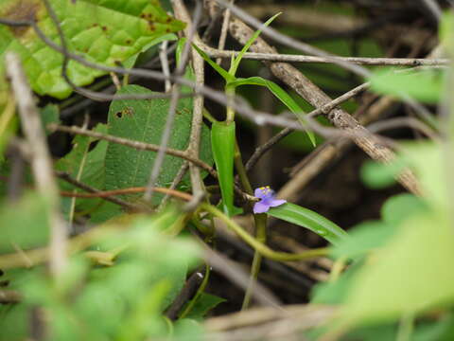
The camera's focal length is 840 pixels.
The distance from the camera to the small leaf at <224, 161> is 330 mm.
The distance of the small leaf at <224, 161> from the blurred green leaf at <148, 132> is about 46 mm.
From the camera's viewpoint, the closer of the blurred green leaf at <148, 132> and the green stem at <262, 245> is the green stem.
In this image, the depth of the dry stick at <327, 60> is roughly 333 mm.
